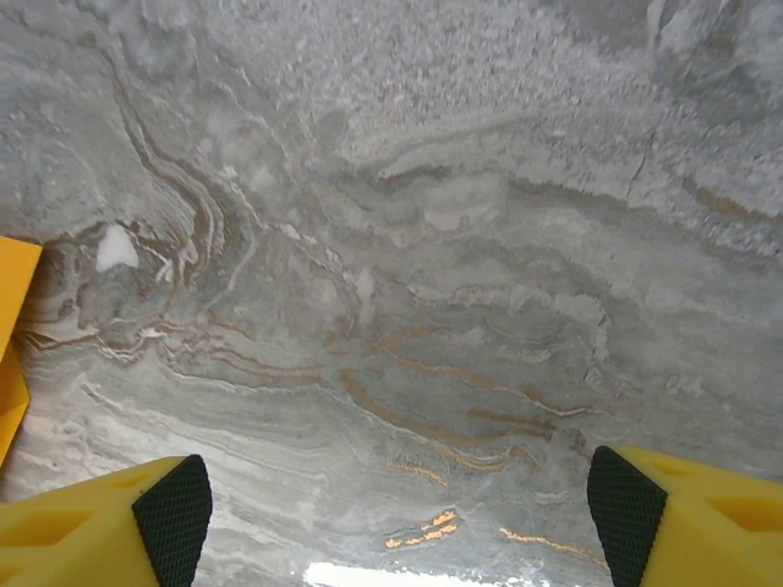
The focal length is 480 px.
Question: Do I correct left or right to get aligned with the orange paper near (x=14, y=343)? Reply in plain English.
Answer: Relative to the end effector, the orange paper near (x=14, y=343) falls on the left.

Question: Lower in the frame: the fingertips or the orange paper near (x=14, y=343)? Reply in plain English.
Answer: In the frame, the fingertips appear lower than the orange paper near (x=14, y=343).

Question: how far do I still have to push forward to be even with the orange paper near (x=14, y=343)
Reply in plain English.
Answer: Depth-wise, along the approach, the orange paper near (x=14, y=343) lies in front of the fingers by 0.101 m.

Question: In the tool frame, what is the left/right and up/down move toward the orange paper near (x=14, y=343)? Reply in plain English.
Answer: The sideways and vertical offset from the gripper's axis to the orange paper near (x=14, y=343) is 0.158 m left and 0.030 m down.

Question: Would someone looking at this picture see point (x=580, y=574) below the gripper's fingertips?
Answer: Yes.

